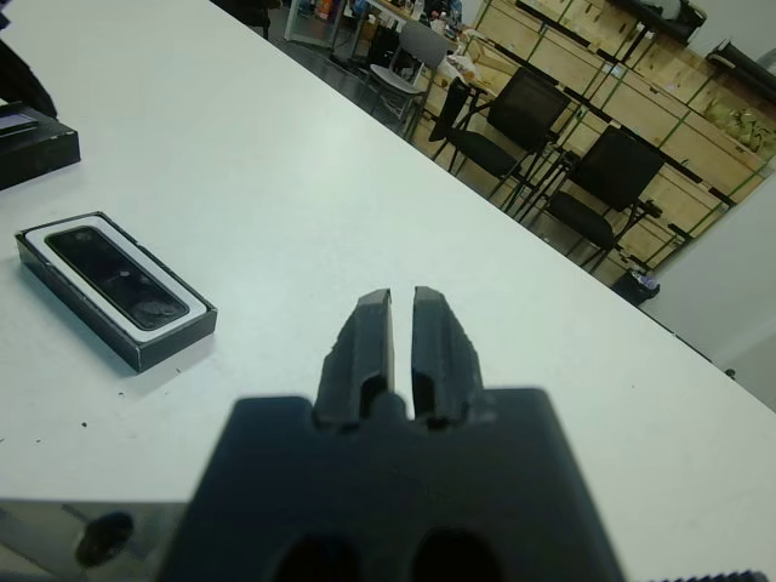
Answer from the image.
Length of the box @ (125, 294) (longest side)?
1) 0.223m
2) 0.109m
2) 0.109m
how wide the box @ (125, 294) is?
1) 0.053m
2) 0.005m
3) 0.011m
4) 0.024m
1) 0.053m
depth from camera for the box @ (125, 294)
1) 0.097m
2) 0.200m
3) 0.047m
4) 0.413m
2) 0.200m
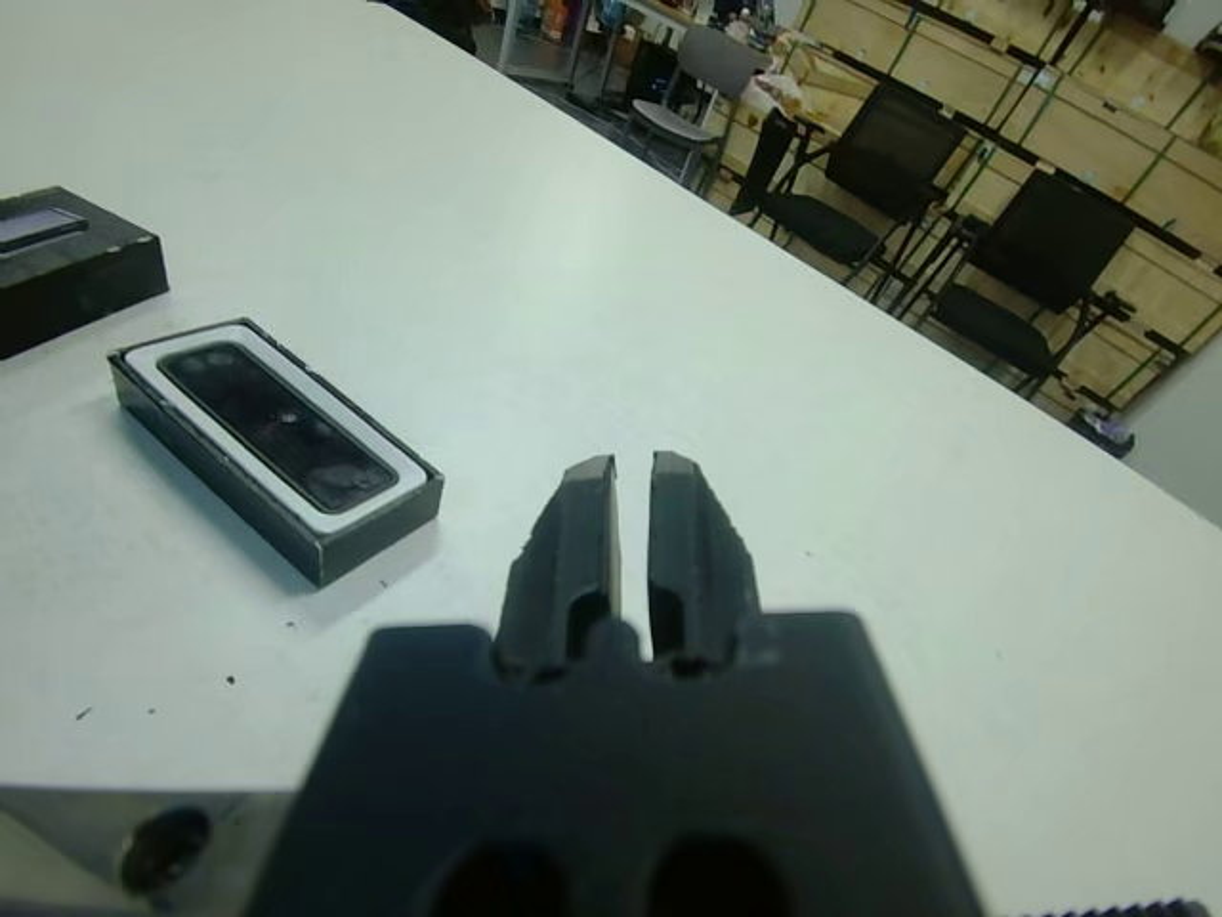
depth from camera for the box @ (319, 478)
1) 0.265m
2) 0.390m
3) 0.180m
3) 0.180m
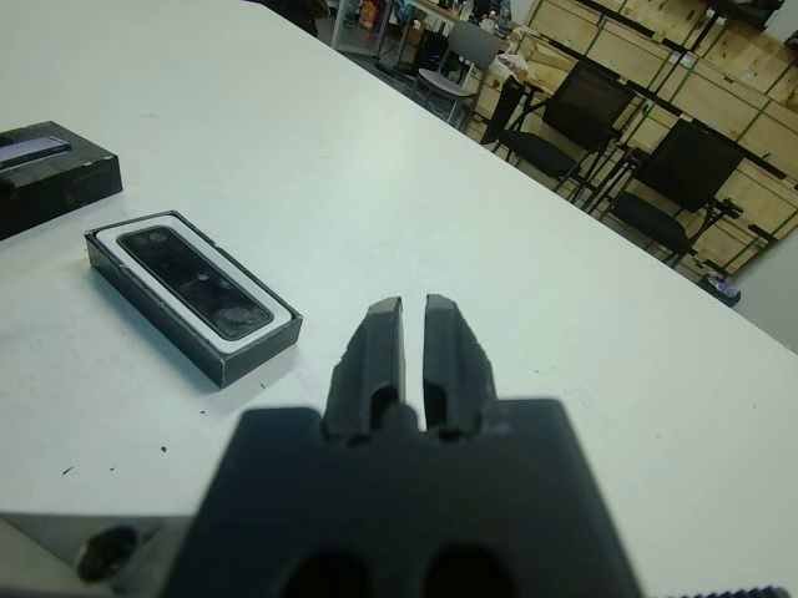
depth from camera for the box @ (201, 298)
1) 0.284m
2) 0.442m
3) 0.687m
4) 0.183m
4) 0.183m
